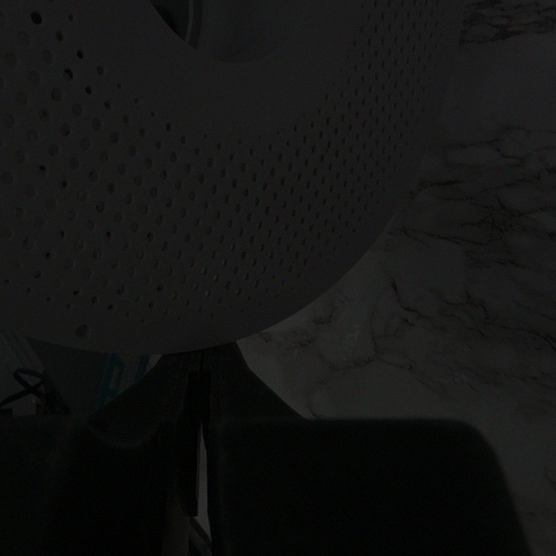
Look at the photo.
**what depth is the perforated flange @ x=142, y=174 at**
95 millimeters

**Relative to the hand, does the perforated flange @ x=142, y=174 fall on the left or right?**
left

